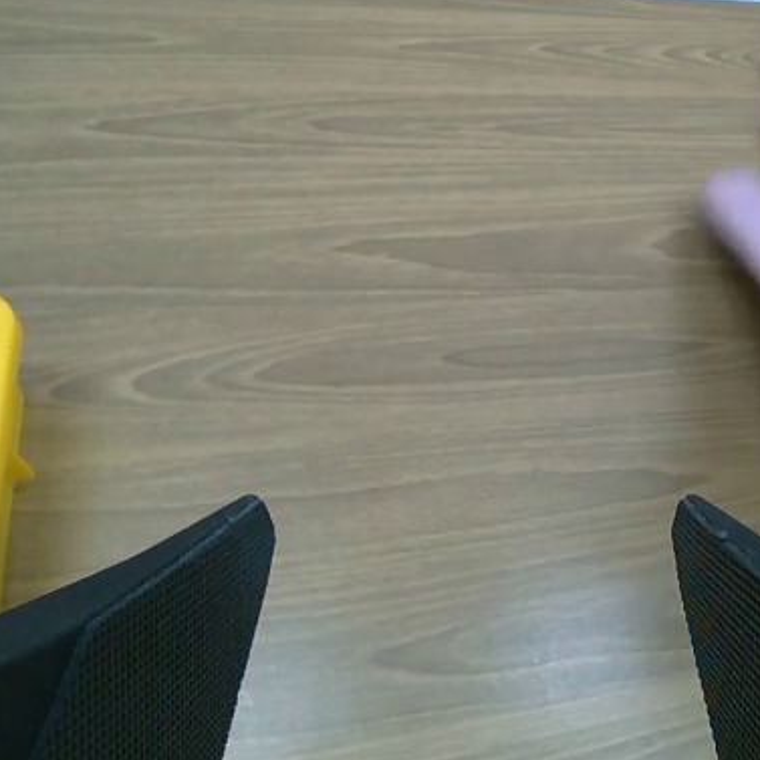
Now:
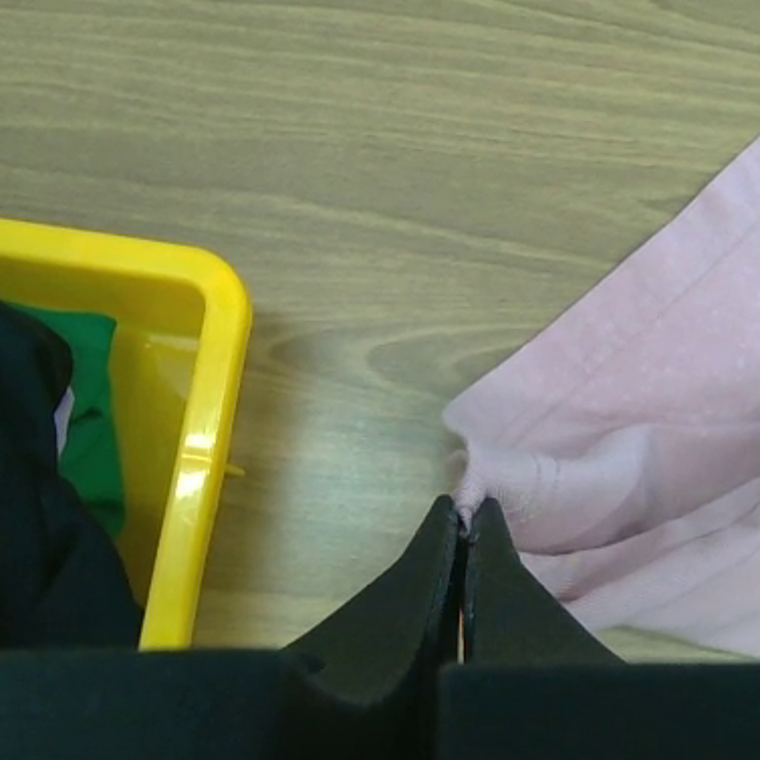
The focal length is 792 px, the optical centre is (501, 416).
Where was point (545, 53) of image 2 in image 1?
[242, 167]
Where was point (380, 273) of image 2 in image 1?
[134, 324]
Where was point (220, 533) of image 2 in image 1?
[19, 535]
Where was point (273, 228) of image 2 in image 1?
[42, 307]
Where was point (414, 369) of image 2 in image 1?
[172, 386]
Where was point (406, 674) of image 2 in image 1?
on the gripper
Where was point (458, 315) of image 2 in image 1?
[202, 343]
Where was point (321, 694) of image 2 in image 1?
on the gripper
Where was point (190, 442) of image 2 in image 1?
out of view
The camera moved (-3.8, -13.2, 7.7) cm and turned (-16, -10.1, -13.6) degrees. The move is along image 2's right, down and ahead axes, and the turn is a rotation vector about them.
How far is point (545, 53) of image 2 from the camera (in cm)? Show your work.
In image 1: (242, 167)
Lens distortion: small
Corrected for the turn = (242, 167) rotated by (16, 10.1, 13.6) degrees = (462, -137)
Shift in y = -137 - 53 = -190 px
Pixels from centre = -137 - 416 = -553 px
Depth = (focal length * move down - pixels from centre * move ahead) / shift = (792 * (-13.2) - (-553) * 7.7) / (-190) = (-10454.4 - (-4258.1)) / (-190) = -6196.3 / (-190) = 32.6 cm
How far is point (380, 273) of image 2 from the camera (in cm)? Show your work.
In image 1: (134, 324)
Lens distortion: small
Corrected for the turn = (134, 324) rotated by (16, 10.1, 13.6) degrees = (326, 29)
Shift in y = 29 - 273 = -244 px
Pixels from centre = 29 - 416 = -387 px
Depth = (focal length * move down - pixels from centre * move ahead) / shift = (792 * (-13.2) - (-387) * 7.7) / (-244) = (-10454.4 - (-2979.9)) / (-244) = -7474.5 / (-244) = 30.6 cm
